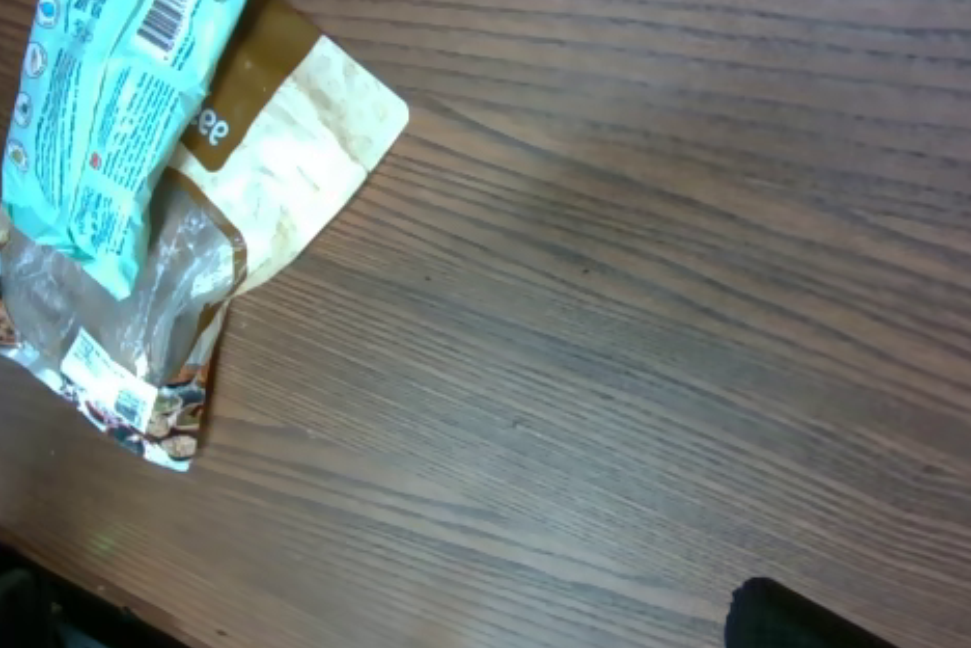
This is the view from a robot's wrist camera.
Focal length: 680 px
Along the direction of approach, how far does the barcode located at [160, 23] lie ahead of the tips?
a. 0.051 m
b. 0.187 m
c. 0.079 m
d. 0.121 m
b
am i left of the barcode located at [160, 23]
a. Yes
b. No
b
